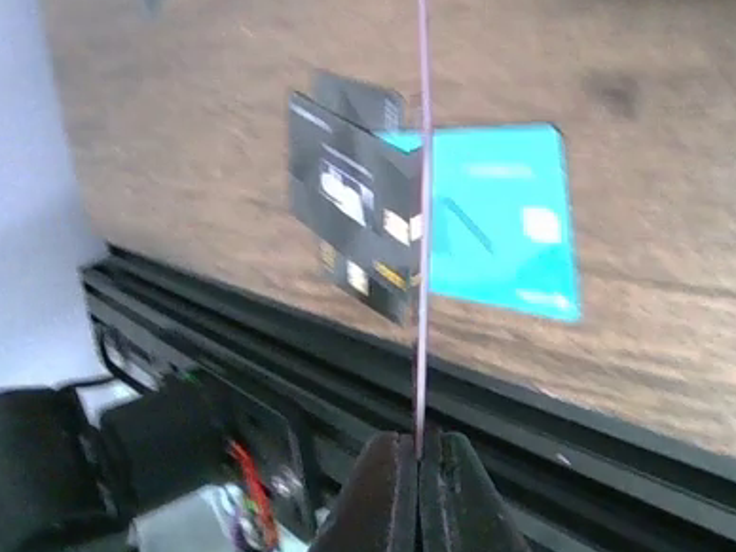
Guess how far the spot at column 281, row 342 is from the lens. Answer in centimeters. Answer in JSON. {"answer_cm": 38.3}
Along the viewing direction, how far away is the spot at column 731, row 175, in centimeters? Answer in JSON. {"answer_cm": 15.3}
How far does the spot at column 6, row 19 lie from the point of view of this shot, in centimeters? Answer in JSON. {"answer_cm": 61.1}
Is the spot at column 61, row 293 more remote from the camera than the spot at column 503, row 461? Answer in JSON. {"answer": true}
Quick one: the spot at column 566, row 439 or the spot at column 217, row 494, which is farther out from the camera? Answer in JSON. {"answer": "spot at column 217, row 494"}
